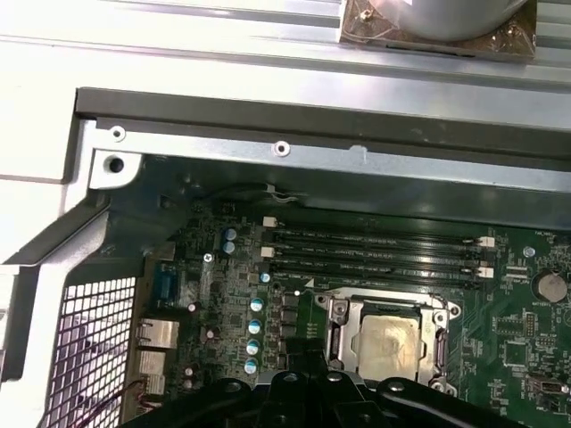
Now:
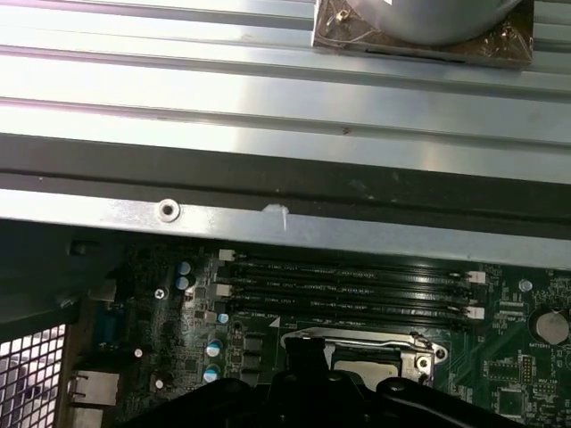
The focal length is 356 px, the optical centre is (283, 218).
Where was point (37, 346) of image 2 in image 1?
[115, 292]
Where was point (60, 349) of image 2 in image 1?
[131, 298]
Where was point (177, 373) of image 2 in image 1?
[223, 327]
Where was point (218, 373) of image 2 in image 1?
[260, 326]
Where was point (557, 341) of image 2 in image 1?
[556, 300]
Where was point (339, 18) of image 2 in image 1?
[363, 17]
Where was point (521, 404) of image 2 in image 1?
[525, 355]
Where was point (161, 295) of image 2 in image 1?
[209, 259]
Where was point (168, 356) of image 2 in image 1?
[215, 312]
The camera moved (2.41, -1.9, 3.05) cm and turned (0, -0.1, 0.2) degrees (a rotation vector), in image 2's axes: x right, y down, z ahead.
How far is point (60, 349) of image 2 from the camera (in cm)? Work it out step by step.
In image 1: (131, 298)
Lens distortion: small
With the camera's turn undone = (131, 298) rotated by (0, 0.1, -0.2) degrees = (132, 298)
Disparity in x = 132 - 60 = 72 px
Pixels from centre = 132 - 283 = -151 px
Depth = (focal length × move right - pixels from centre × move ahead) / disparity = (356 × 2.41 - (-151) × 3.05) / 72 = (857.96 - (-460.55)) / 72 = 1318.51 / 72 = 18.3 cm
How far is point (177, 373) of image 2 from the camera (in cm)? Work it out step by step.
In image 1: (223, 327)
Lens distortion: small
With the camera's turn undone = (223, 327) rotated by (0, 0.1, -0.2) degrees = (224, 327)
Disparity in x = 224 - 177 = 47 px
Pixels from centre = 224 - 283 = -59 px
Depth = (focal length × move right - pixels from centre × move ahead) / disparity = (356 × 2.41 - (-59) × 3.05) / 47 = (857.96 - (-179.95)) / 47 = 1037.91 / 47 = 22.1 cm
